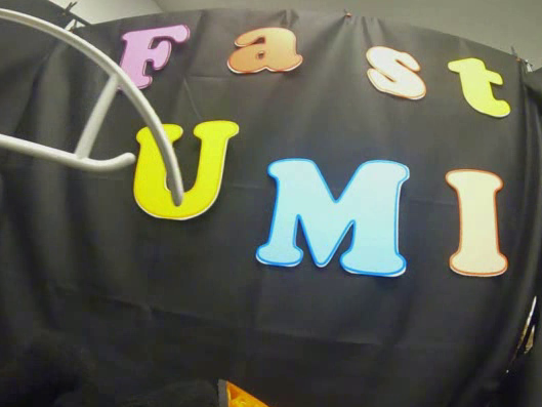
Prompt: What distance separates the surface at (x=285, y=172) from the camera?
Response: 77.0 centimeters.

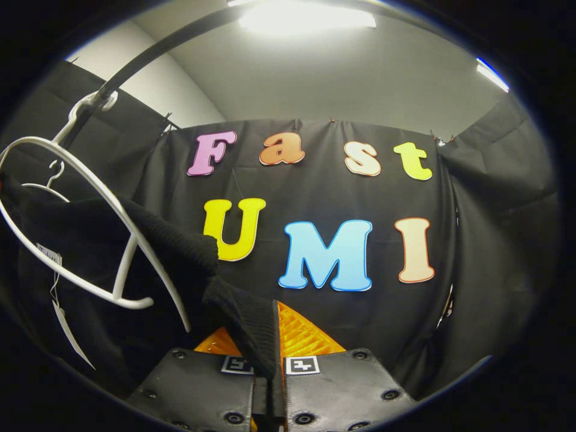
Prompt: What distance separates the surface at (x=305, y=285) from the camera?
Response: 62.6 centimeters.

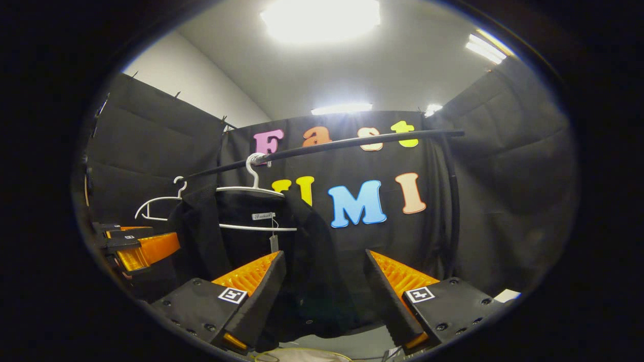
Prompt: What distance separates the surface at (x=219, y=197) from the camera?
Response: 31.3 centimeters.

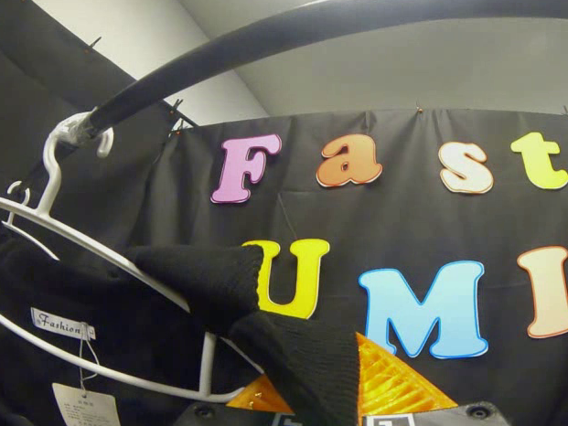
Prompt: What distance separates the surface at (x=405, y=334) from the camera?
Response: 60.7 centimeters.

